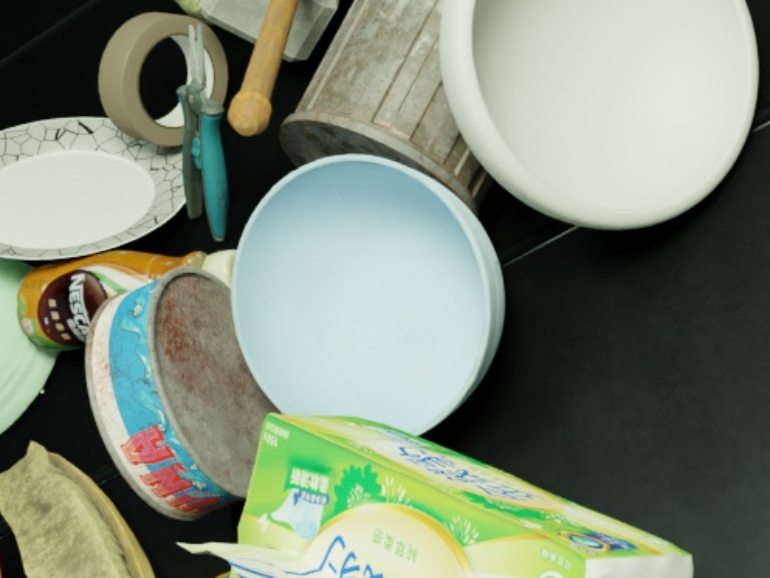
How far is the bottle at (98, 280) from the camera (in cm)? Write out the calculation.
Edges: (17, 316), (232, 270)
Real size ≈ 14.1 cm
Apparent size = √((232 − 17)² + (316 − 270)²) = 220 px
Focal length ≈ 1420 px
Distance = focal length × real size / apparent size = 1420 × 14.1 / 220 = 91.0 cm
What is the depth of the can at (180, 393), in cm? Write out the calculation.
Edges: (136, 288), (220, 509)
Real size ≈ 12.8 cm
Apparent size = √((220 − 136)² + (509 − 288)²) = 236 px
Distance = focal length × real size / apparent size = 1420 × 12.8 / 236 = 77.0 cm
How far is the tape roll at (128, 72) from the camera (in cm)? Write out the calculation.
Edges: (164, 13), (164, 147)
Real size ≈ 9.6 cm
Apparent size = 147 − 13 = 134 px
Distance = focal length × real size / apparent size = 1420 × 9.6 / 134 = 101.7 cm
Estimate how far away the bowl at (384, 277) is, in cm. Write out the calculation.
Edges: (367, 154), (368, 421)
Real size ≈ 14.1 cm
Apparent size = √((368 − 367)² + (421 − 154)²) = 267 px
Distance = focal length × real size / apparent size = 1420 × 14.1 / 267 = 75.0 cm
